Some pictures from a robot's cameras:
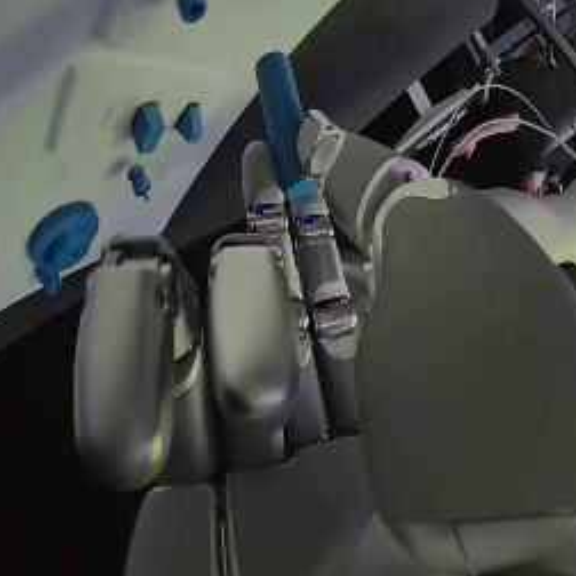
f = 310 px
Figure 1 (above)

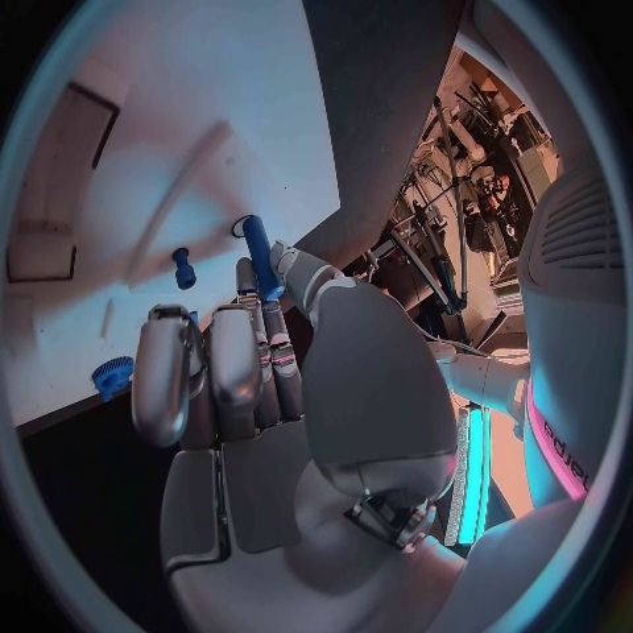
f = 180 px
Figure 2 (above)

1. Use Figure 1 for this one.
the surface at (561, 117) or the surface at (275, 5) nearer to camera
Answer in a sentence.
The closer one is the surface at (275, 5).
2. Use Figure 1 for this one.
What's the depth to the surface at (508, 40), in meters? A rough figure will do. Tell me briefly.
Around 0.88 m.
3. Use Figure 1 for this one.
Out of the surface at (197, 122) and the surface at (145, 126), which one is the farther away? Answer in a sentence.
The surface at (197, 122) is deeper.
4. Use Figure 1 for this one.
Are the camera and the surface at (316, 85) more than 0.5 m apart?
No.
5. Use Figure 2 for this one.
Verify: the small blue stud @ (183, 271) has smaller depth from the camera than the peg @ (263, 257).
Yes.
